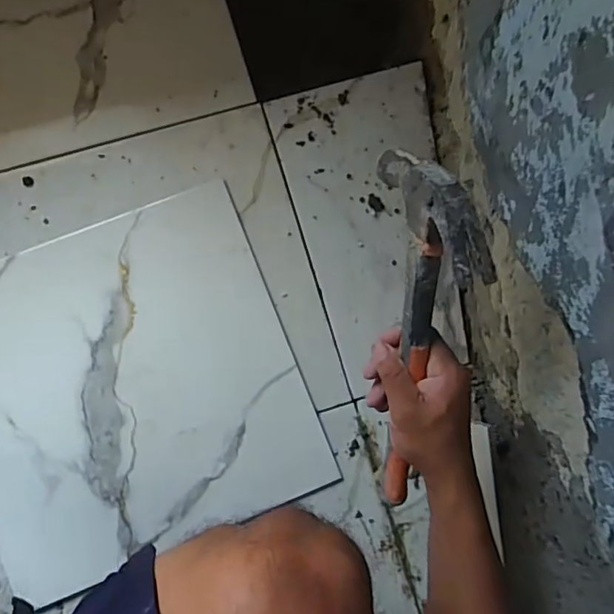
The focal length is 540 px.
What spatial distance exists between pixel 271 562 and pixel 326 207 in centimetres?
49.5

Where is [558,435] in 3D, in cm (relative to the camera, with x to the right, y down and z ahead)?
(20.8, 10.5, 44.5)

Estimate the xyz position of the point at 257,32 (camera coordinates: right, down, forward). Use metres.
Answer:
(-0.065, -0.365, 0.706)

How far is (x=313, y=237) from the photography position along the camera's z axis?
68.8cm

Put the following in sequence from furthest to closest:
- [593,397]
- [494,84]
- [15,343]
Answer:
[15,343] > [494,84] > [593,397]

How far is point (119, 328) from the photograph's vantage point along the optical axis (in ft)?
2.15

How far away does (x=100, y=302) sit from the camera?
65.5cm

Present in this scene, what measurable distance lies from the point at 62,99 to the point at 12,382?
1.182 feet

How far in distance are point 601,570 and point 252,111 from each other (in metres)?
0.61

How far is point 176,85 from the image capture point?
695 millimetres

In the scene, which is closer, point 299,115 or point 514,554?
point 514,554

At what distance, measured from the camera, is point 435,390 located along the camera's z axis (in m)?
0.42

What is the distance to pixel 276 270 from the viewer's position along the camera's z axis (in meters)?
0.68

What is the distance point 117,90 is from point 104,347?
332 mm

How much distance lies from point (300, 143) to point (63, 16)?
350mm

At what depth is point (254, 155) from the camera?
69.1cm

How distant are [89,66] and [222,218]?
0.863ft

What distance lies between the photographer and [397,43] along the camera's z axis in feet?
2.37

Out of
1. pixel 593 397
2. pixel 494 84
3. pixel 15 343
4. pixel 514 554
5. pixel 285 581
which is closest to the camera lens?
pixel 285 581

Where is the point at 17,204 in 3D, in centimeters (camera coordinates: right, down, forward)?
(-36.3, -12.9, 67.2)

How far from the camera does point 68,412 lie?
64.8 cm

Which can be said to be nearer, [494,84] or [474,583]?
[474,583]

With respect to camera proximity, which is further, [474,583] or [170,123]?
[170,123]
